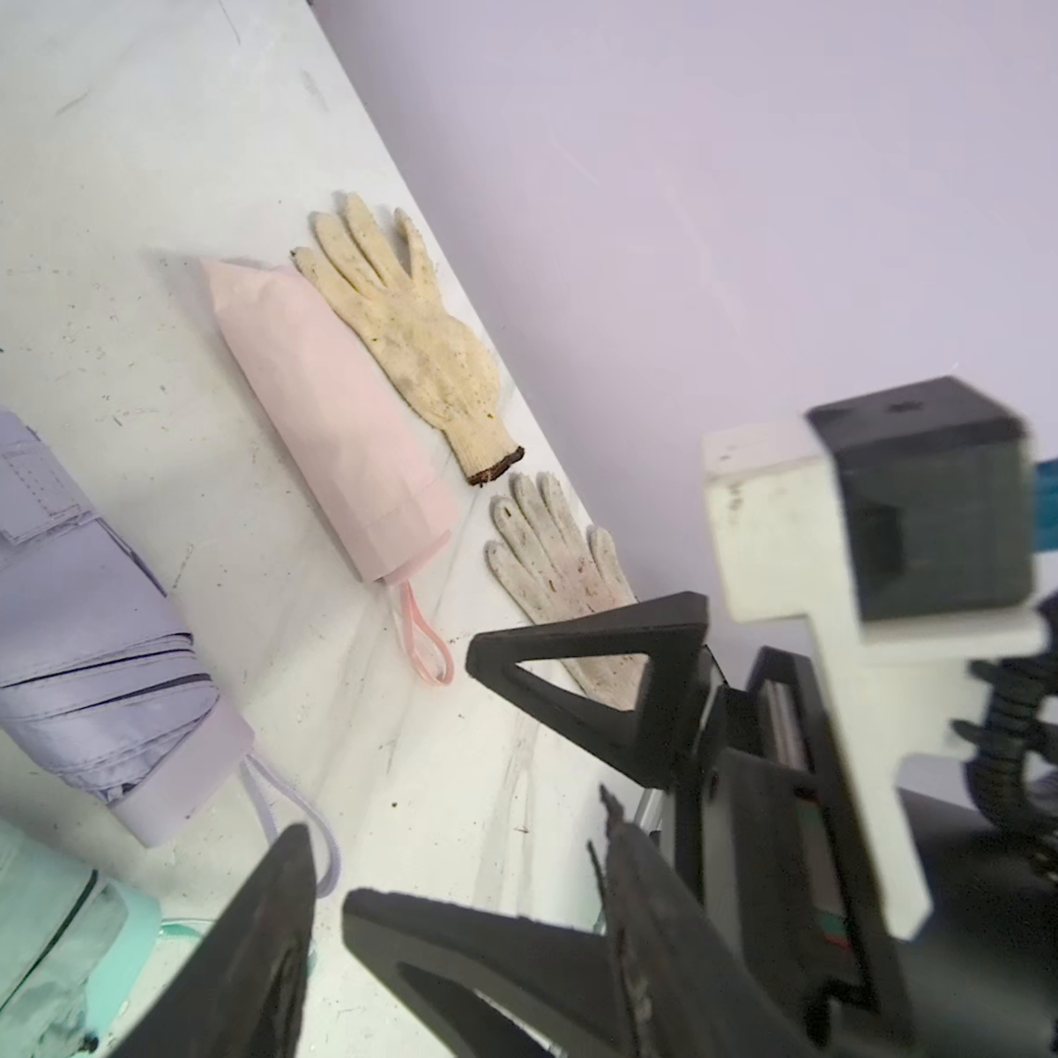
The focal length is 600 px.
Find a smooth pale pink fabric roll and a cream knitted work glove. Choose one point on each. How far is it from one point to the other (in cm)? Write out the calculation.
Smooth pale pink fabric roll: pixel (318, 383), depth ≈ 31.5 cm
Cream knitted work glove: pixel (435, 361), depth ≈ 44.2 cm
Gap in the image plane ≈ 6.9 cm
Depth gap = 44.2 - 31.5 = 12.7 cm
Distance = √(gap in the image plane² + depth gap²) = √(6.9² + 12.7²) = 14.5 cm
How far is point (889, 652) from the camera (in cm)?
10.1
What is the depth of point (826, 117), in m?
0.406
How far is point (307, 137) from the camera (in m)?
0.437
